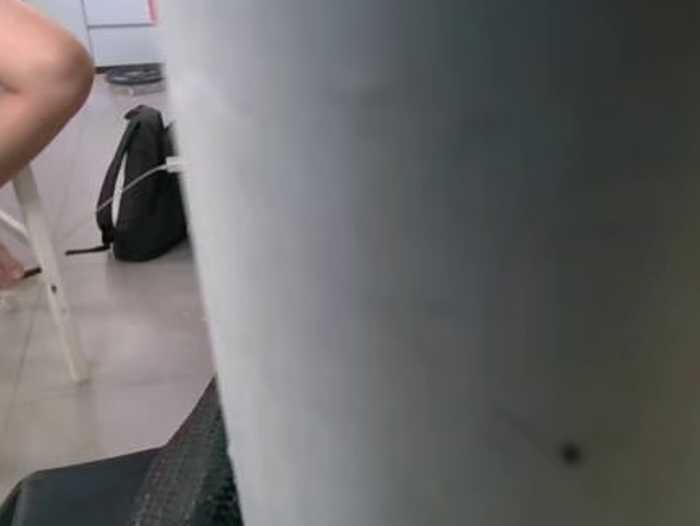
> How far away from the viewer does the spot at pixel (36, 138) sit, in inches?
38.0 inches
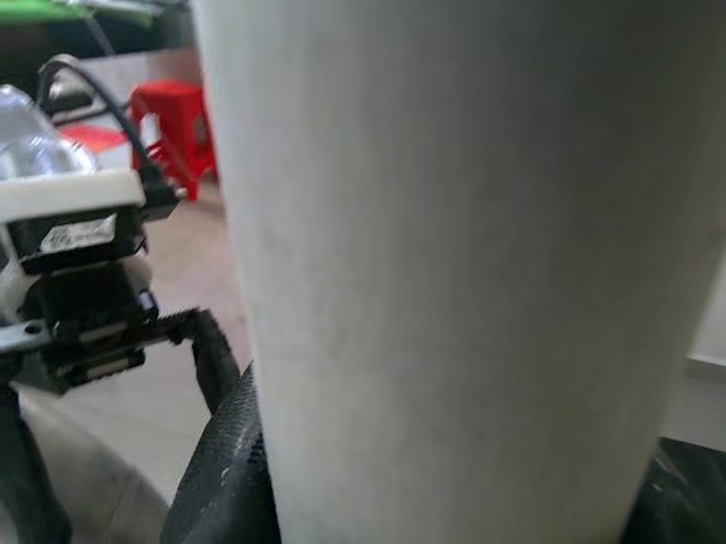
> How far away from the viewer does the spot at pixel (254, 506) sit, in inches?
2.4 inches
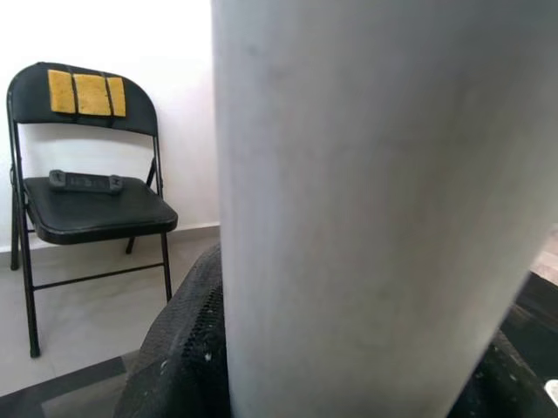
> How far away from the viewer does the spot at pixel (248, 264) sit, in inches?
2.3 inches
